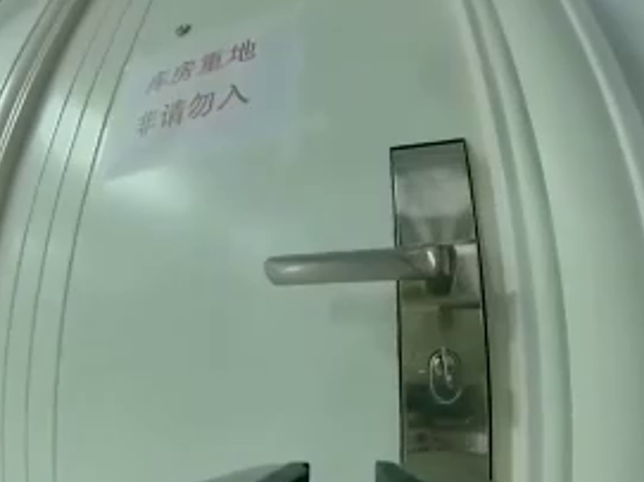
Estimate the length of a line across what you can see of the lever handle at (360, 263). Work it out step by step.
Actual size ≈ 13.1 cm
Opposite edges: (269, 258), (452, 269)
Size in the image = sqrt((452 - 269)^2 + (269 - 258)^2) = 183 px
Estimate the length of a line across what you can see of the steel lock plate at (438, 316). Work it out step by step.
Actual size ≈ 6.6 cm
Opposite edges: (397, 311), (483, 308)
Size in the image = sqrt((483 - 397)^2 + (311 - 308)^2) = 86 px
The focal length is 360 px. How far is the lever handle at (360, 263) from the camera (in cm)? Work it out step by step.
Depth = focal length * actual size / size in the image = 360 * 13.1 / 183 = 25.8 cm
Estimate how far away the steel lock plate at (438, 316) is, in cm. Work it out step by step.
Depth = focal length * actual size / size in the image = 360 * 6.6 / 86 = 27.6 cm
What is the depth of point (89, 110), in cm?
51.1
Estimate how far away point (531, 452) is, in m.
0.213
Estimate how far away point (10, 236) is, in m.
0.506
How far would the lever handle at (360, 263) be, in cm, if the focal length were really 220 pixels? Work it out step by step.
Depth = focal length * actual size / size in the image = 220 * 13.1 / 183 = 15.7 cm
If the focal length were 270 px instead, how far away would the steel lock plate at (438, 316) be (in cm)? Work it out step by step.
Depth = focal length * actual size / size in the image = 270 * 6.6 / 86 = 20.7 cm
